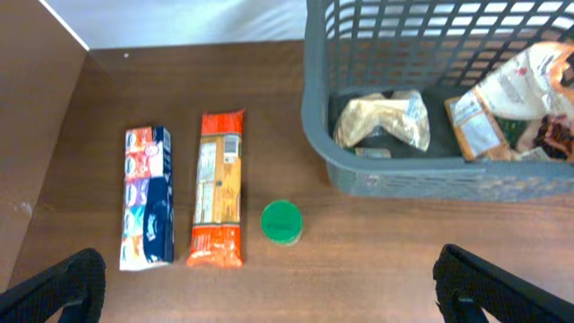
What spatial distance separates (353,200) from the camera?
548 mm

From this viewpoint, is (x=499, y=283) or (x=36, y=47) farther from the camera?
(x=36, y=47)

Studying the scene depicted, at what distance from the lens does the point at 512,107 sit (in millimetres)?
449

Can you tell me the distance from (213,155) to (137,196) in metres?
0.154

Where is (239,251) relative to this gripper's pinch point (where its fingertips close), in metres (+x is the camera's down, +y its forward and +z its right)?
(0.123, 0.415, -0.084)

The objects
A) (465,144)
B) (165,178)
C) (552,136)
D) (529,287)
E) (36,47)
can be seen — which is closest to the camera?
(529,287)

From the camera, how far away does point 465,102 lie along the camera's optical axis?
0.499 meters

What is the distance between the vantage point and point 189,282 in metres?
0.515

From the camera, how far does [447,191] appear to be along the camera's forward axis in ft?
1.391

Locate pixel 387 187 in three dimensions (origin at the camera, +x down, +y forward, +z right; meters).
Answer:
(0.035, 0.410, 0.141)

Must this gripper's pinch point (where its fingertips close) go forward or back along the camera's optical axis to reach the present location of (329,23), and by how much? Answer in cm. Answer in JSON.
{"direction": "forward", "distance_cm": 34.1}

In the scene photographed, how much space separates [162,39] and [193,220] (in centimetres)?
45.9

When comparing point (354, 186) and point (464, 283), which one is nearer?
point (464, 283)

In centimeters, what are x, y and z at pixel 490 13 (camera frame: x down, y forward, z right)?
(-22.0, 42.8, 30.1)

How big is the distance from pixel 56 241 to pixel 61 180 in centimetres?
12.7

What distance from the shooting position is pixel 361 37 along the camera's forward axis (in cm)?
48.0

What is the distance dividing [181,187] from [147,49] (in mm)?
384

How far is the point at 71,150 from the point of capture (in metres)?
0.632

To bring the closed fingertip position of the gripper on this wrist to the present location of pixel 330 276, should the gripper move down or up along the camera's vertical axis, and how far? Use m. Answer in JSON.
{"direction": "down", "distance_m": 0.165}

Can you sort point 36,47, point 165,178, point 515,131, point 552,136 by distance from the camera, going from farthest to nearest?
point 36,47 → point 165,178 → point 515,131 → point 552,136

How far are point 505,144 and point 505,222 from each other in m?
0.158

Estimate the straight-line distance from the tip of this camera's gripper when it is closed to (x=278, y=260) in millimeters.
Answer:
447

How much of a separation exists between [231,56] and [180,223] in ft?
1.324

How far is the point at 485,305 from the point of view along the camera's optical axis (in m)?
0.078

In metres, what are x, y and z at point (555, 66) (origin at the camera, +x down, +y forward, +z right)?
(-0.139, 0.421, 0.391)

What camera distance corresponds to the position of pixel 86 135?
64.4cm

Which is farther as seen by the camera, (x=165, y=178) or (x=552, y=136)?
(x=165, y=178)
